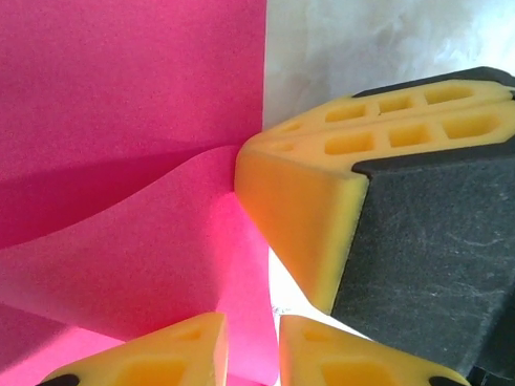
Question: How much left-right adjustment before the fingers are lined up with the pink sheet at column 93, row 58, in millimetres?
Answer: Probably 31 mm to the left.

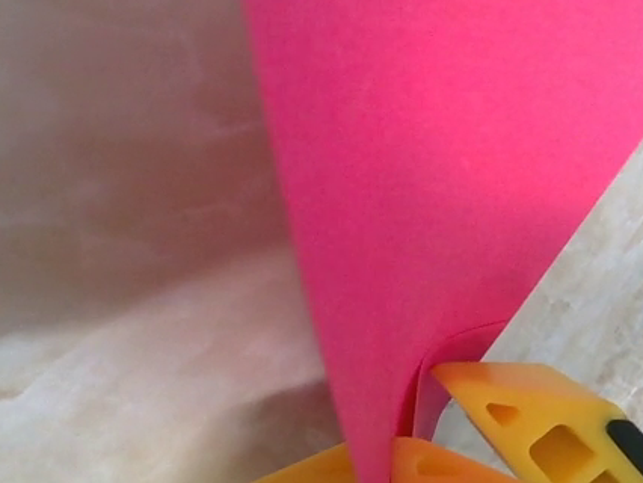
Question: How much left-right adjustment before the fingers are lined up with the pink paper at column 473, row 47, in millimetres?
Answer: Probably 17 mm to the right.

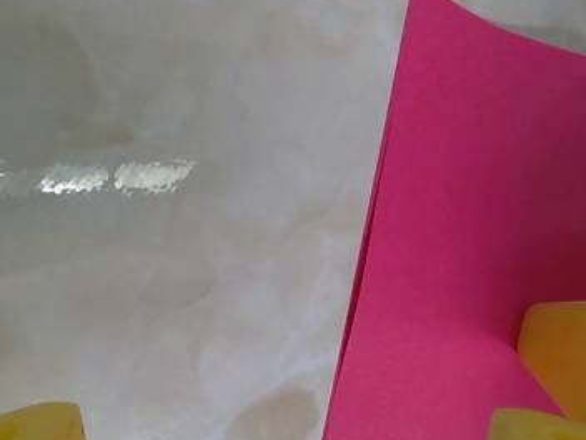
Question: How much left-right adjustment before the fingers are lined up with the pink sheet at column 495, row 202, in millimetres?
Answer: Probably 59 mm to the right.

